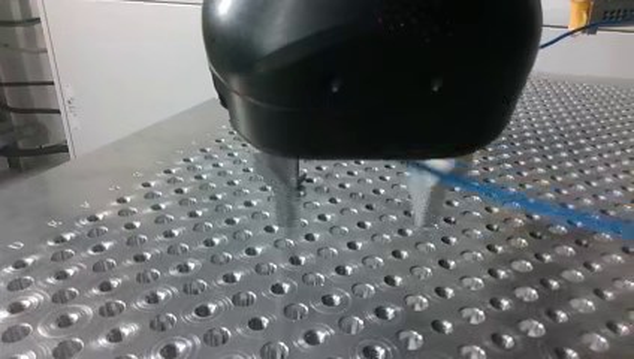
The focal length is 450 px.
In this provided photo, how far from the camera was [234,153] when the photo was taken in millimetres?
299

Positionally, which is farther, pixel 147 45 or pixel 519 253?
pixel 147 45

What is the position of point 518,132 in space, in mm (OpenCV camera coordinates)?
(158, -49, 368)

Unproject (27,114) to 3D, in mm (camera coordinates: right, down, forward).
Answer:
(-1138, -306, 1760)

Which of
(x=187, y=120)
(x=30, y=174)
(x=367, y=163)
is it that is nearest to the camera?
(x=367, y=163)

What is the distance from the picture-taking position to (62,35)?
4.464 feet

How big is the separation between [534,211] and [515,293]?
7.9cm

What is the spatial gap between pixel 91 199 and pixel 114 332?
0.104 m

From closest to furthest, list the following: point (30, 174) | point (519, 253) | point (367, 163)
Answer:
point (519, 253), point (367, 163), point (30, 174)

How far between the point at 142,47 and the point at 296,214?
1252 millimetres

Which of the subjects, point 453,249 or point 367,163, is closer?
point 453,249

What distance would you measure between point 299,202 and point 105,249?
3.69 inches

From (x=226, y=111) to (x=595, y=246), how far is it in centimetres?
28.4

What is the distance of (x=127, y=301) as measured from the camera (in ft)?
0.533

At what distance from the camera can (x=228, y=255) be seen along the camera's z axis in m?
0.192

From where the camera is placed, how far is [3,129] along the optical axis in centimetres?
173.0

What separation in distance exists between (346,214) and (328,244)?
3.2cm

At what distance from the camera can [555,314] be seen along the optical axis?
168 millimetres

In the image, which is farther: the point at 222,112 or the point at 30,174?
the point at 30,174

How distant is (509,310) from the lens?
0.168m

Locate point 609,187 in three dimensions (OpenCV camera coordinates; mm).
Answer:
(173, -4, 274)

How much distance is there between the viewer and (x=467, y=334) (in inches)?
6.11

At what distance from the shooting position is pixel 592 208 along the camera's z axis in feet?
0.814
